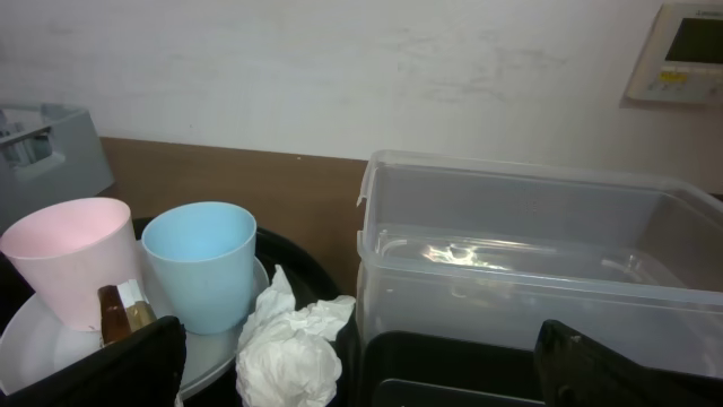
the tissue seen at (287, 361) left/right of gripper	left
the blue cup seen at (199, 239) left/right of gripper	left
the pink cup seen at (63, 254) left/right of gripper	left
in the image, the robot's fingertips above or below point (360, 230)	below
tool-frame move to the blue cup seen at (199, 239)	12.8 cm to the left, 7.6 cm down and 18.0 cm forward
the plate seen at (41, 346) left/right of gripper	left
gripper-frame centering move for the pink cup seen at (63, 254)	18.9 cm to the left and 5.6 cm down
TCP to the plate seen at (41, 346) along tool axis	12.2 cm
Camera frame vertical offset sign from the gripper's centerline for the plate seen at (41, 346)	down
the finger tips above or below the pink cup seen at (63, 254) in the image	below
